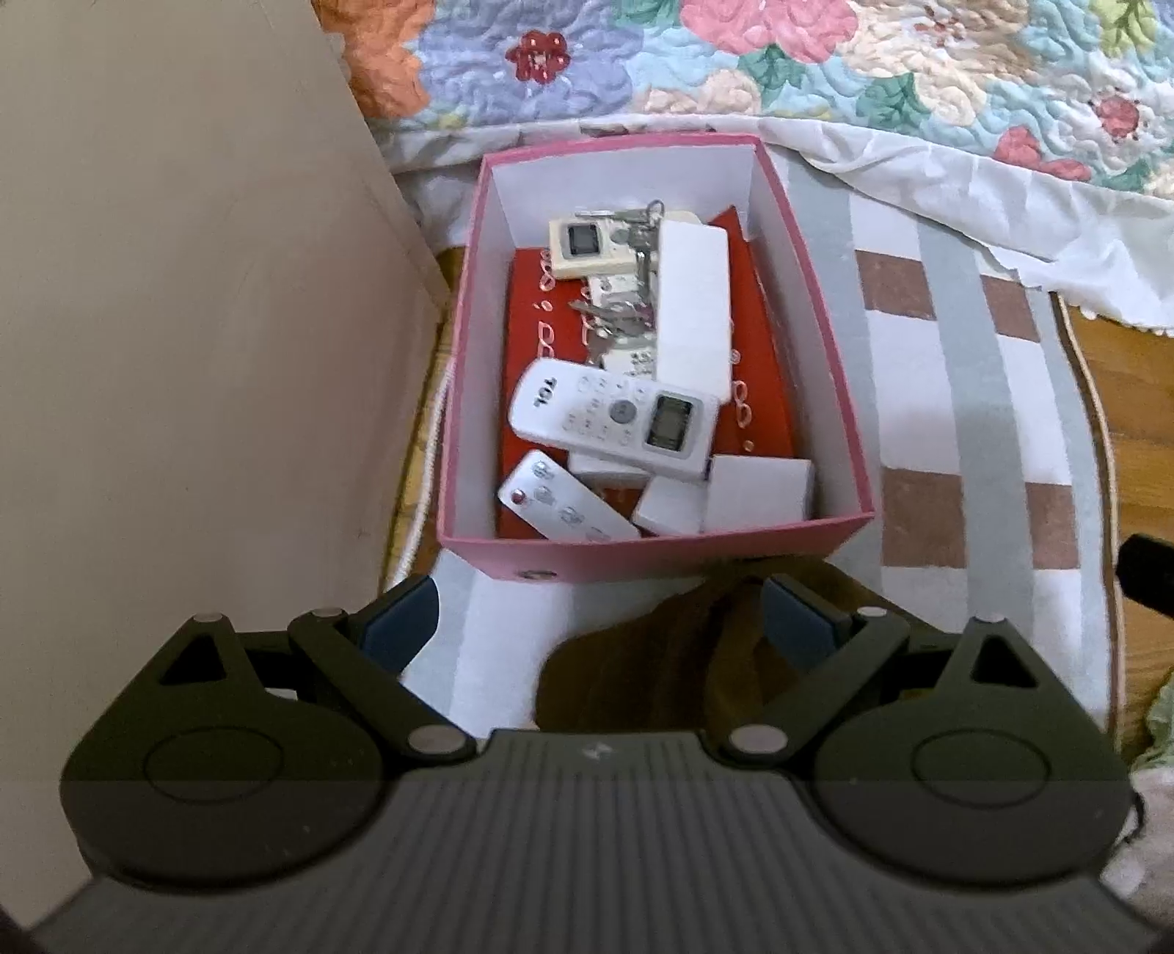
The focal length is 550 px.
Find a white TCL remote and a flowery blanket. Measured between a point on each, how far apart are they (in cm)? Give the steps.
White TCL remote: pixel (650, 425), depth ~ 31.9 cm
Flowery blanket: pixel (596, 61), depth ~ 32.6 cm
Offset across the image ~ 27.4 cm
Depth offset = 32.6 - 31.9 = 0.7 cm
Straight-line distance = sqrt(offset across the image**2 + depth offset**2) = sqrt(27.4**2 + 0.7**2) = 27.4 cm
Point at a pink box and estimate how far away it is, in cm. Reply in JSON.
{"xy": [703, 173], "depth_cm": 36.1}
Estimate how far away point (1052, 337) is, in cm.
36.1
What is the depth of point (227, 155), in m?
0.171
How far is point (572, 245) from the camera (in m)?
0.386
